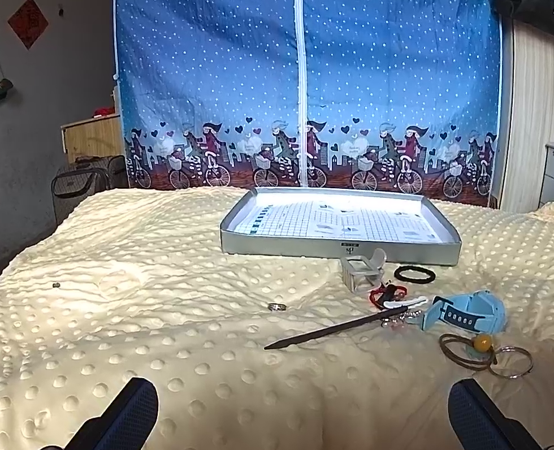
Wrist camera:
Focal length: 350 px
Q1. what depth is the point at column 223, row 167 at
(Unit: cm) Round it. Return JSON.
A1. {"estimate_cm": 135}

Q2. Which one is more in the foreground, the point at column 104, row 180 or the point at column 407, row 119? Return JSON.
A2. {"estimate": "point at column 407, row 119"}

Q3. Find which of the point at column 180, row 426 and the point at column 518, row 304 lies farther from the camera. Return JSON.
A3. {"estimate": "point at column 518, row 304"}

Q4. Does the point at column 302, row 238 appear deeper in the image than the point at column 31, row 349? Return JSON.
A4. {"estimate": true}

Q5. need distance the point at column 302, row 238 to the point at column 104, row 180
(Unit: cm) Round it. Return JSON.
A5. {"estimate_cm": 127}

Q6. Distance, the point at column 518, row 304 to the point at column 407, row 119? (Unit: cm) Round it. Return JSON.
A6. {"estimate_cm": 97}

